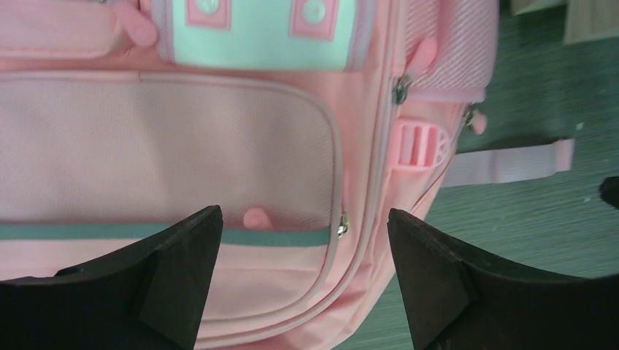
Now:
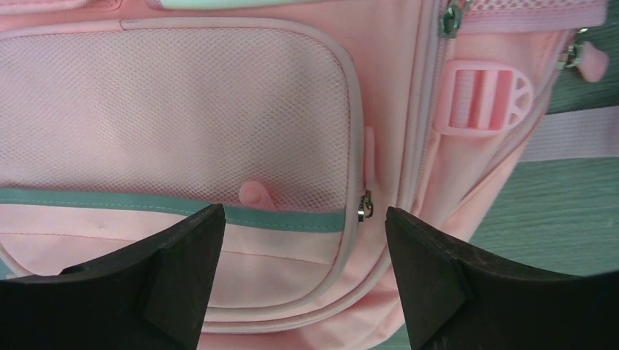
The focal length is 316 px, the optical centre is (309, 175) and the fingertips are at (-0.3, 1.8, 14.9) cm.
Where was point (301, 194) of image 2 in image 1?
[294, 217]
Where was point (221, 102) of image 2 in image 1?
[225, 143]
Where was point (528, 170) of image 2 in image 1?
[445, 193]
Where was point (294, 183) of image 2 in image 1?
[289, 208]
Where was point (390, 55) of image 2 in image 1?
[360, 114]
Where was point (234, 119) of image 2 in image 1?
[237, 157]
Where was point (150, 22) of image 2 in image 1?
[165, 76]
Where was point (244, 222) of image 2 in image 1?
[247, 242]
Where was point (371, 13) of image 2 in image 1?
[344, 84]
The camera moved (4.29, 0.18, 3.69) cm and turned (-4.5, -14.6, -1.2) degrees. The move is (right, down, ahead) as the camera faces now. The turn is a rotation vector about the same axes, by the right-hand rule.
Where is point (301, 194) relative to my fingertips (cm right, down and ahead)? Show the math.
Match in image 1: (294, 217)
Lens distortion: small
Corrected for the turn = (294, 217) rotated by (4.5, 14.6, 1.2) degrees = (375, 193)
Parallax in x = 375 − 301 = 74 px
Pixels from centre = 375 − 309 = 66 px
Depth = (focal length × move right − pixels from centre × move ahead) ÷ parallax = (316 × 4.29 − 66 × 3.69) ÷ 74 = (1355.64 − 243.54) ÷ 74 = 1112.1 ÷ 74 = 15.0 cm
Right of the camera = (x − centre x) × depth ÷ focal length = (301 − 309) × 15.0 ÷ 316 = -0.4 cm
Down from the camera = (y − centre y) × depth ÷ focal length = (194 − 175) × 15.0 ÷ 316 = 0.9 cm
Offset = (right, down, depth) − fingertips = (-0.4, 0.9, 15.0) − (-0.3, 1.8, 14.9) = (-0.1, -0.9, 0.1) cm
Would the fingertips close on that exact spot? maybe
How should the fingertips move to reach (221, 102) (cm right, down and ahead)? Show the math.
Match in image 1: (225, 143)
Lens distortion: small
Corrected for the turn = (225, 143) rotated by (4.5, 14.6, 1.2) degrees = (308, 118)
Parallax in x = 308 − 221 = 87 px
Pixels from centre = 308 − 309 = -1 px
Depth = (focal length × move right − pixels from centre × move ahead) ÷ parallax = (316 × 4.29 − (-1) × 3.69) ÷ 87 = (1355.64 − (-3.69)) ÷ 87 = 1359.33 ÷ 87 = 15.6 cm
Right of the camera = (x − centre x) × depth ÷ focal length = (221 − 309) × 15.6 ÷ 316 = -4.3 cm
Down from the camera = (y − centre y) × depth ÷ focal length = (102 − 175) × 15.6 ÷ 316 = -3.6 cm
Offset = (right, down, depth) − fingertips = (-4.3, -3.6, 15.6) − (-0.3, 1.8, 14.9) = (-4.0, -5.4, 0.7) cm
Would the fingertips close on that exact spot? no
